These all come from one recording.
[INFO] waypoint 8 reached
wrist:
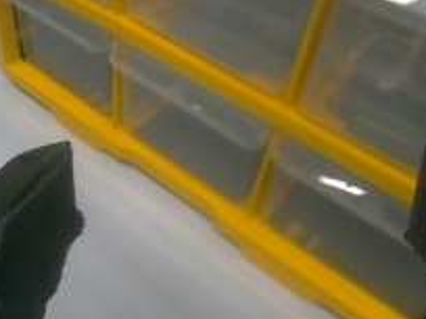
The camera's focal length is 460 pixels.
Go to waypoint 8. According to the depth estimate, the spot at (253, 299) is 11.4 inches from the camera.
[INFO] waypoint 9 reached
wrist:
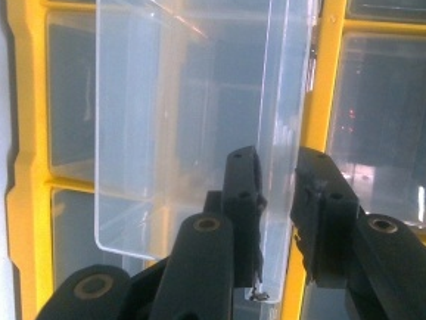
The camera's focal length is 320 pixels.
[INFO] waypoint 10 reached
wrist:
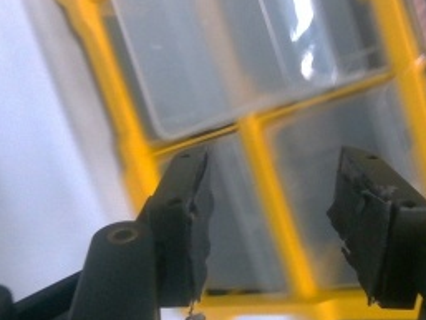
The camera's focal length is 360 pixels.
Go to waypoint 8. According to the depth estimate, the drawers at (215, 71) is 9.8 inches from the camera.
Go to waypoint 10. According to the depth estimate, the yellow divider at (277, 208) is 8.9 inches from the camera.
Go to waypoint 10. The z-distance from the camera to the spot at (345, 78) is 7.5 inches.
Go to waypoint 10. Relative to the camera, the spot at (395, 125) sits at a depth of 6.9 inches.
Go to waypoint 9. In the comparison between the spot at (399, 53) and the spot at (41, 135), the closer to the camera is the spot at (399, 53).
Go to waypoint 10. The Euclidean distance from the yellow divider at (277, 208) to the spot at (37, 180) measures 6.0 inches.
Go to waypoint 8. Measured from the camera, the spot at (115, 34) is 11.0 inches away.
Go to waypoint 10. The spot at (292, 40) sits 8.0 inches from the camera.
